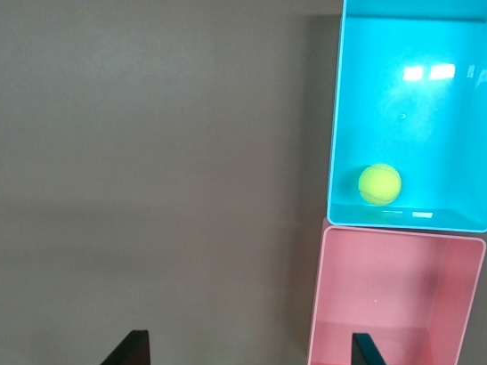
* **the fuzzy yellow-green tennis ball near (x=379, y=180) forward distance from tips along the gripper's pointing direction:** 37.3 centimetres.
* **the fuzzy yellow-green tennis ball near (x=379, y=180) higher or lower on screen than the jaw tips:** Higher.
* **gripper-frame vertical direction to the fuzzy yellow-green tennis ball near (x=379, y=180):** Up.
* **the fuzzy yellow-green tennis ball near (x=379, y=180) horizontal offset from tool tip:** Right: 17.3 centimetres.
